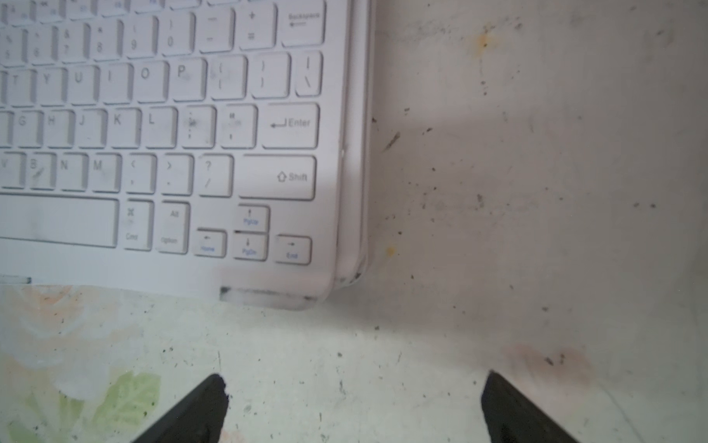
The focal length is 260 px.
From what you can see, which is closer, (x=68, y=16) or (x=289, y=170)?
(x=289, y=170)

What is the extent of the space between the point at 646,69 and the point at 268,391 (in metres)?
0.230

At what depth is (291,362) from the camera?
135mm

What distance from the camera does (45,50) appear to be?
0.123 m

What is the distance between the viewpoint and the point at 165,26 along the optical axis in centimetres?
11.3

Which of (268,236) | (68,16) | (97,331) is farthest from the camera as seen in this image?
(97,331)

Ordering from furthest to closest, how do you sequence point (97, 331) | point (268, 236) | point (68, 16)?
point (97, 331)
point (68, 16)
point (268, 236)

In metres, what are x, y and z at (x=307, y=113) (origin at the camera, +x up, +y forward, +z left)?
(0.037, 0.100, 0.018)

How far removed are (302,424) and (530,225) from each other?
146mm

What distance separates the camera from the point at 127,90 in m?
0.115

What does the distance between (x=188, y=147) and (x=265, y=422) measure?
0.134 metres

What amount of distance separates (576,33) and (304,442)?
228 millimetres

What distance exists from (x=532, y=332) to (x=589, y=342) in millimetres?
23

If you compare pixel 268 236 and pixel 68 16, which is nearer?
pixel 268 236

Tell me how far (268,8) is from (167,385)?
0.187m

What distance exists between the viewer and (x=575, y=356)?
114 mm

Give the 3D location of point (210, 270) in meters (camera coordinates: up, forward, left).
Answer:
(-0.019, 0.103, 0.057)

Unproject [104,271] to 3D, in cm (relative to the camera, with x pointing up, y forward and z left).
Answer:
(-2.0, 11.2, 10.9)

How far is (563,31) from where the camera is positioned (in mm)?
125

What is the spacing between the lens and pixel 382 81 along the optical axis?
5.39 inches

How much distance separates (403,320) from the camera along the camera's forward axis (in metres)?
0.127

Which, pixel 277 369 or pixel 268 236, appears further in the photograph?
pixel 277 369

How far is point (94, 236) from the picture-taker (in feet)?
0.375
